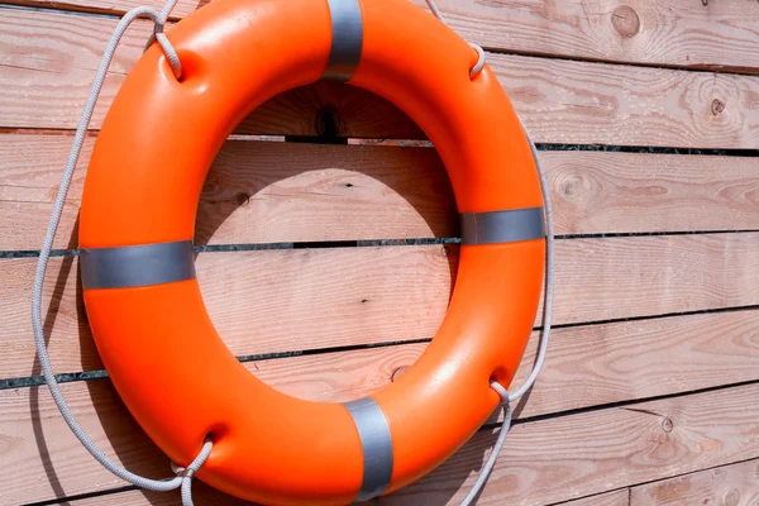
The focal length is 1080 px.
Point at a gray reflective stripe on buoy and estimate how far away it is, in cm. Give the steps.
Pixel: (137, 265)
Edge pixels: (82, 270), (194, 261)
Size in pixels = √((194 − 82)² + (270 − 261)²) = 112 px
Physical size ≈ 14.5 cm
Depth = focal length × physical size ÷ size in pixels = 1080 × 14.5 ÷ 112 = 139.8 cm
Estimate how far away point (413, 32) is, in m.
1.549
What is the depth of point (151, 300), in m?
1.398
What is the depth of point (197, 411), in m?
1.422
